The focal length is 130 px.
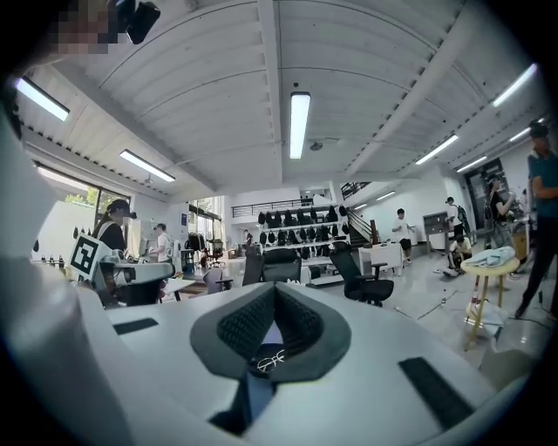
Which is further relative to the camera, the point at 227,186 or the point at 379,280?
the point at 227,186

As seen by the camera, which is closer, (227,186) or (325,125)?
(325,125)

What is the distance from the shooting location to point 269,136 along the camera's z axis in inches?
79.31

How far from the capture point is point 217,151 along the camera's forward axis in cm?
214.2

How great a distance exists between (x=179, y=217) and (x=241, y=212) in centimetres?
242.2

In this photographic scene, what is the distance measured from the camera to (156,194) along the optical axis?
3180 millimetres

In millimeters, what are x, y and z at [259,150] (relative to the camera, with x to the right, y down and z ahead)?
(-345, -1339, 2364)

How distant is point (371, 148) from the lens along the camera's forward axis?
85.57 inches

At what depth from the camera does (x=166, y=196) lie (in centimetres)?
360.9

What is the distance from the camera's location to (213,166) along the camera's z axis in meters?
2.706

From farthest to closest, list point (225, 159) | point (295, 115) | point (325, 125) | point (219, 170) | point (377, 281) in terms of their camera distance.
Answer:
point (219, 170), point (225, 159), point (325, 125), point (377, 281), point (295, 115)

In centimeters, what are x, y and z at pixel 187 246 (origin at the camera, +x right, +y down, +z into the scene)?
(-338.4, 103.6, 433.2)

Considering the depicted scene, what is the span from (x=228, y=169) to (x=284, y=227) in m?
1.894

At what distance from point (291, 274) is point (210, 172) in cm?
289.4

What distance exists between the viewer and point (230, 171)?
298.3 centimetres

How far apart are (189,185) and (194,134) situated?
210.8 centimetres

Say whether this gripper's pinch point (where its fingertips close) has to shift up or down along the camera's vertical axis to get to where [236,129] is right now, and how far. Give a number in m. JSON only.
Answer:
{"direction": "up", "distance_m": 1.457}

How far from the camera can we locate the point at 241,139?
2015 mm

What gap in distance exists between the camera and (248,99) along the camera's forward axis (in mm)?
1296

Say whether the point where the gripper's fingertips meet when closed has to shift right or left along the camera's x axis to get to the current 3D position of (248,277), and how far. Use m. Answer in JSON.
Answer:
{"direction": "left", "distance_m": 0.365}

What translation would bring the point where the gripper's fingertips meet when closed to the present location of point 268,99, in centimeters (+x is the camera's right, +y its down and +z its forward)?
(-10.9, -156.9, 121.8)

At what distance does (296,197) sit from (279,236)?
219.1 centimetres

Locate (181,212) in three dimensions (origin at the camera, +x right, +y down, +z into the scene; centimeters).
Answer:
(-355.4, -27.2, 428.2)

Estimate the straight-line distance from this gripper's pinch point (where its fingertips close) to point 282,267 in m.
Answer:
1.540

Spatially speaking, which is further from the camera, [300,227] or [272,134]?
[300,227]

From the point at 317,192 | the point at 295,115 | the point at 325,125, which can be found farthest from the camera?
the point at 317,192

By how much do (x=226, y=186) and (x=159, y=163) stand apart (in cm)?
183.7
